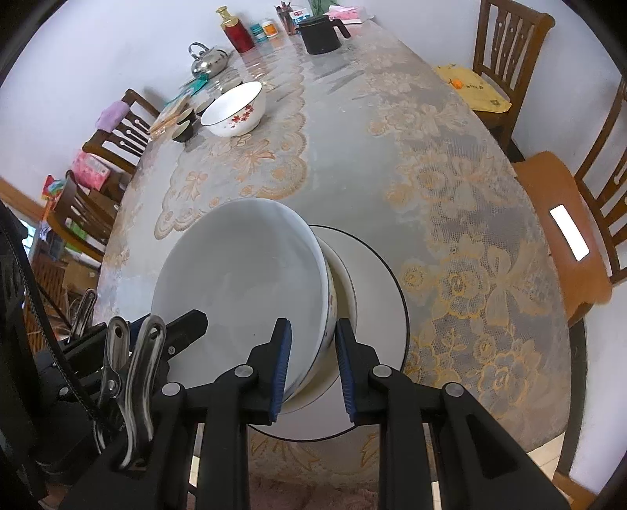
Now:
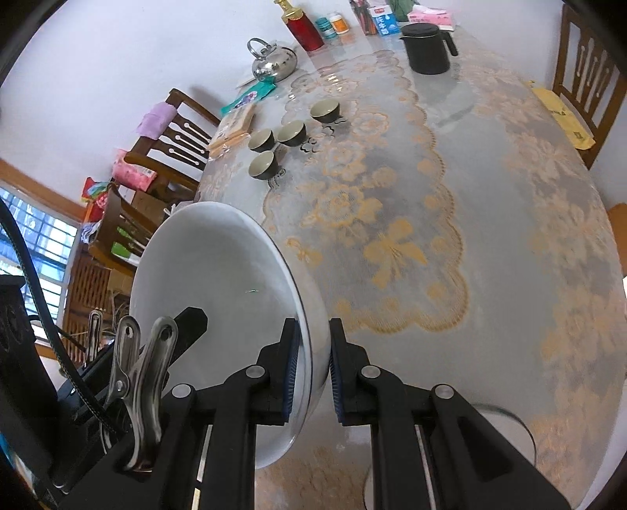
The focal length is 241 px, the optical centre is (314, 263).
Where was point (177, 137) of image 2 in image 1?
[128, 132]
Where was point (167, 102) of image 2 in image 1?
[123, 100]
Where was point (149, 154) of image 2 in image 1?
[103, 145]
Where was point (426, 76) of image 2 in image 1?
[318, 57]
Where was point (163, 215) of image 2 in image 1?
[115, 210]
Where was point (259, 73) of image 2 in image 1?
[196, 72]
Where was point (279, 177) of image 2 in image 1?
[192, 139]
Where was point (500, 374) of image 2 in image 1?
[342, 223]
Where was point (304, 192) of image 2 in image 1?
[206, 142]
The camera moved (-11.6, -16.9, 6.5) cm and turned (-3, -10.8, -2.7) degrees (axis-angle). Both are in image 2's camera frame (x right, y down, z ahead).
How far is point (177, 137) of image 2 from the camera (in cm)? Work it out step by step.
In image 1: (128, 132)
Lens distortion: too large to triangulate
Estimated depth ≈ 82.3 cm
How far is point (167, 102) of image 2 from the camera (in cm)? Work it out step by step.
In image 1: (123, 100)
Lens distortion: too large to triangulate
Estimated depth ≈ 73.3 cm
